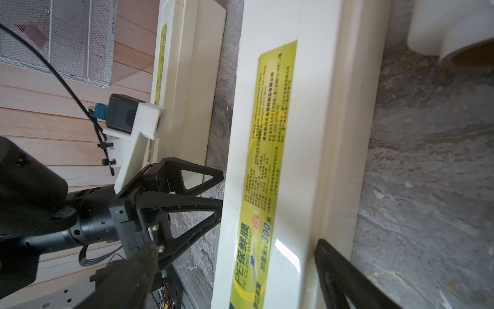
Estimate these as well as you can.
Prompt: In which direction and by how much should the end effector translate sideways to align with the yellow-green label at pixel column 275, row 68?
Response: Right 2.3 cm.

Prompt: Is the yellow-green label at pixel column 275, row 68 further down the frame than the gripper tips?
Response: No.

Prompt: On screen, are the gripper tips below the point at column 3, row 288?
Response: No.

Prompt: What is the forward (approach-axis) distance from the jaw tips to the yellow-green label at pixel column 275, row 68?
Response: 5.6 cm.

